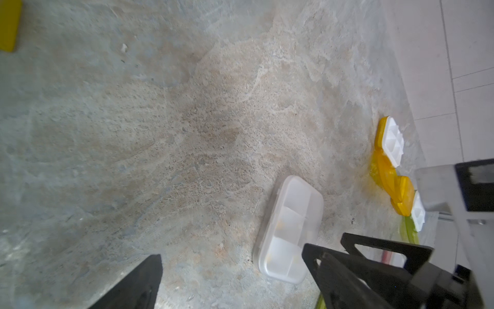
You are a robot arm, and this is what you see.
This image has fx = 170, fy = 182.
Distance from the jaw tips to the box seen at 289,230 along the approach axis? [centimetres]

Looks like 7.5 cm.

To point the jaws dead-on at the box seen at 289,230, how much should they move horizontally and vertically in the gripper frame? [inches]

Shift 2.1 in to the right and 2.3 in down.

